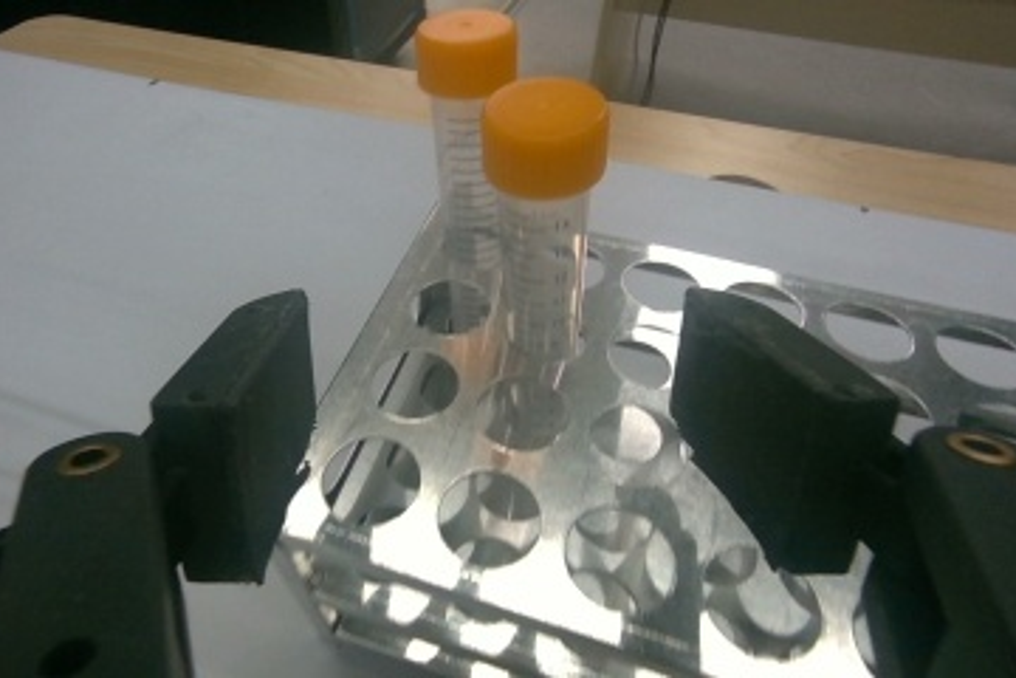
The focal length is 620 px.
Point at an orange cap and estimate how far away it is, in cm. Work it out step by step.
Location: (467, 40)
Endpoints: (416, 53), (515, 53)
Size in pixels = 515 - 416 = 99 px
Actual size ≈ 2.0 cm
Distance = focal length * actual size / size in pixels = 620 * 2.0 / 99 = 12.5 cm
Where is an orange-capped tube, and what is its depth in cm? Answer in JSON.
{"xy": [546, 122], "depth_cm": 9.5}
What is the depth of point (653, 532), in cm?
10.8
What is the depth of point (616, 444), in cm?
12.0
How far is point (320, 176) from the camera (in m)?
0.31
